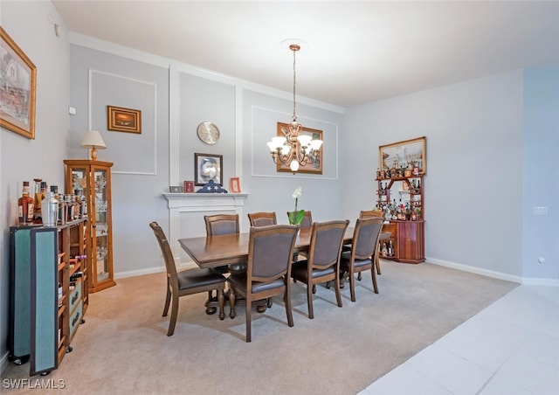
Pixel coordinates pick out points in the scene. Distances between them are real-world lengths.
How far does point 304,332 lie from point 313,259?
68 centimetres

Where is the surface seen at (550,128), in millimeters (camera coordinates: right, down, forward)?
(3850, -986, 3766)

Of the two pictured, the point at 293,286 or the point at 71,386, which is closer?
the point at 71,386

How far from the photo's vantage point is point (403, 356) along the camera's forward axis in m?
2.05

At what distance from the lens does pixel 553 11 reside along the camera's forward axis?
8.94 ft

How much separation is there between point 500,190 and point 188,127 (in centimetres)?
499

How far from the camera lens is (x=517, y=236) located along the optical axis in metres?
3.92

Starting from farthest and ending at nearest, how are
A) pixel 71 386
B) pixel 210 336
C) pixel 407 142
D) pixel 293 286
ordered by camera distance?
pixel 407 142, pixel 293 286, pixel 210 336, pixel 71 386

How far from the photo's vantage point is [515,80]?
12.9 ft

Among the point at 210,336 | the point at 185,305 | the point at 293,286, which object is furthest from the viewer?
the point at 293,286

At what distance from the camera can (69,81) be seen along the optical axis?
11.1ft

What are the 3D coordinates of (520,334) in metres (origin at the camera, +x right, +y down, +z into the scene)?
(2.16, 1.23, 2.38)

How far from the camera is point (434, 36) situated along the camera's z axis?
3.22m

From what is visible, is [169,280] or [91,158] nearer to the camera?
[169,280]

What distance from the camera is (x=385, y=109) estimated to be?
5.55m

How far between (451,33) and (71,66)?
4.72m

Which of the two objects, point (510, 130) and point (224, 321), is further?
point (510, 130)

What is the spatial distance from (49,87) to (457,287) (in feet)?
17.6

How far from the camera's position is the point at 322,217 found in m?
6.04

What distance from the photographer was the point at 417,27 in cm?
306

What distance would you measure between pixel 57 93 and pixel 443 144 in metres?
5.66

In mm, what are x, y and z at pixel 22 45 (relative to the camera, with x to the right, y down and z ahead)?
(-2121, -1257, 2188)

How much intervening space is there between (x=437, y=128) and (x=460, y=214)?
1568mm
